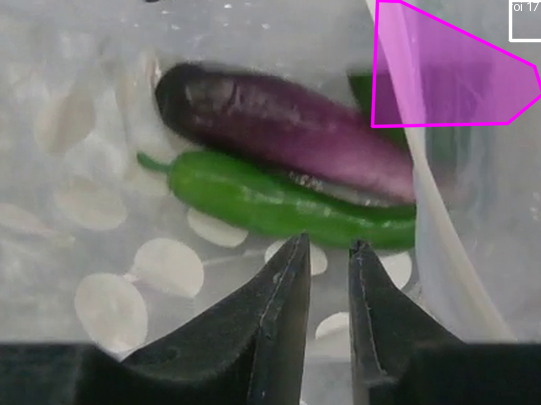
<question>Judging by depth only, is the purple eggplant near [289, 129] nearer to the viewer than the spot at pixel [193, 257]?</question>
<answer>Yes.</answer>
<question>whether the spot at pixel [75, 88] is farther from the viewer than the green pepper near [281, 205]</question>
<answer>Yes.</answer>
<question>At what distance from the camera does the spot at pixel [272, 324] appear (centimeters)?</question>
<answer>8.8</answer>
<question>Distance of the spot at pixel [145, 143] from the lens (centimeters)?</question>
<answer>30.5</answer>
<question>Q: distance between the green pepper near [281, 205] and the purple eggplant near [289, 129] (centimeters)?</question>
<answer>3.6</answer>
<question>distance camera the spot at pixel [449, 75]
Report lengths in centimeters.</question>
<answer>28.6</answer>
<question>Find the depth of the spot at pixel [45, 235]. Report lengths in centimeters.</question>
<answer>31.3</answer>
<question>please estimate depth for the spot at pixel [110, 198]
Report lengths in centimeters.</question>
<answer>30.8</answer>
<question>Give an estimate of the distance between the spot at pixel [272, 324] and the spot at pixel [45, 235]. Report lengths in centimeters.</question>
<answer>25.2</answer>
